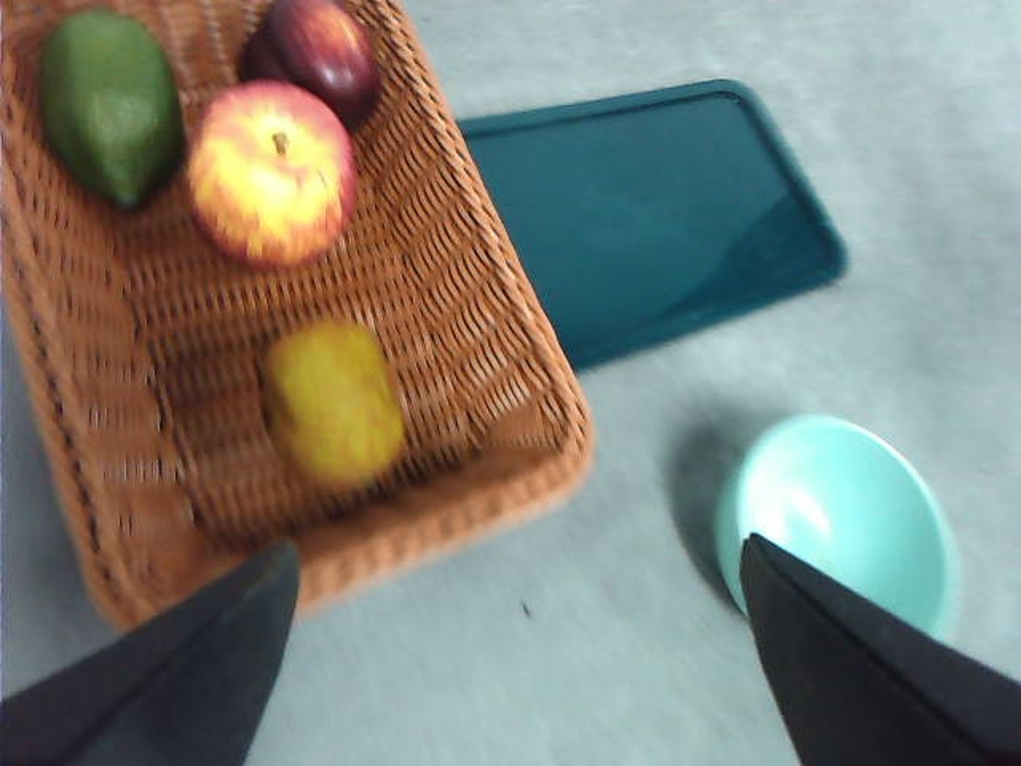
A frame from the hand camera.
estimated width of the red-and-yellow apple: 6.6 cm.
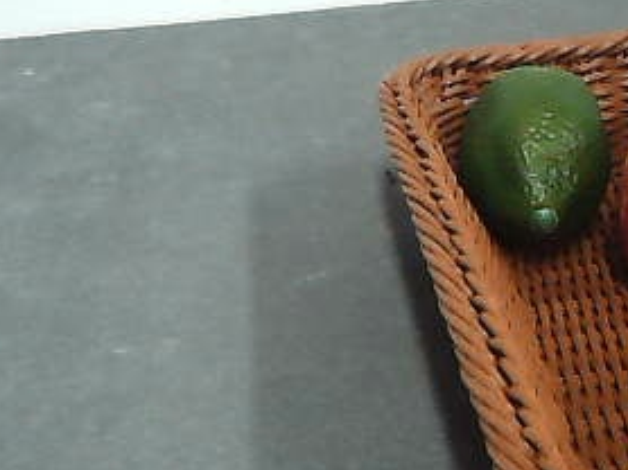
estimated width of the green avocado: 5.4 cm.
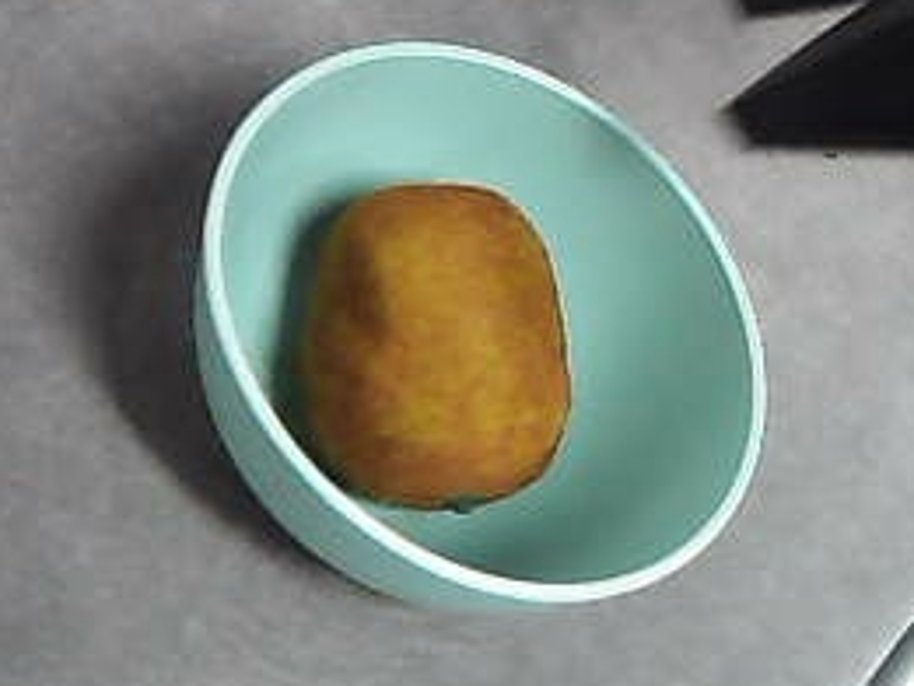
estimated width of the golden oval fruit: 5.4 cm.
